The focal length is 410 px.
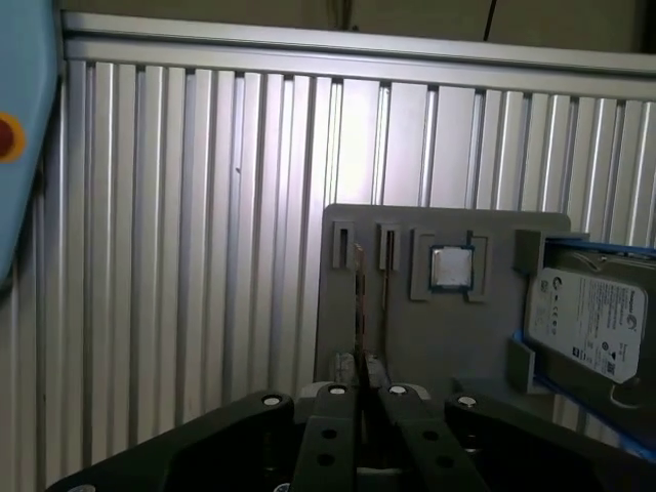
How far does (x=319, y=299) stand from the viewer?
33.8 cm

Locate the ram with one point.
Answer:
(356,309)

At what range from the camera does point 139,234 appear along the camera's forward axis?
335 mm

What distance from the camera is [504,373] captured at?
340 millimetres

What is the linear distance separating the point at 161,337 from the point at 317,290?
13.9 cm

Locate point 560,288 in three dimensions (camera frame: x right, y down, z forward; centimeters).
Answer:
(16.5, 2.7, 28.7)

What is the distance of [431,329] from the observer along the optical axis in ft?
1.103

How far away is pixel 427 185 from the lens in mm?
335

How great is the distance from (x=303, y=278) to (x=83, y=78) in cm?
24.0

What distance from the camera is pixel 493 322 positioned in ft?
1.104

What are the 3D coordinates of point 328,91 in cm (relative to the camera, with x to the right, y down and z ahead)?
(0.0, -12.9, 32.7)

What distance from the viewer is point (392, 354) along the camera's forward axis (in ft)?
1.106

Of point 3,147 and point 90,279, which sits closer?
point 3,147

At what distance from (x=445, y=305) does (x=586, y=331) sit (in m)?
0.104

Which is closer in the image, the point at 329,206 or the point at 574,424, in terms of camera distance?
the point at 329,206

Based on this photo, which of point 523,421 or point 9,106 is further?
point 9,106

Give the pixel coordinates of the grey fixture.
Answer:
(441, 339)

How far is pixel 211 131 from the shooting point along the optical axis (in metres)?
0.329

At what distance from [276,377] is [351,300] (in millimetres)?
94
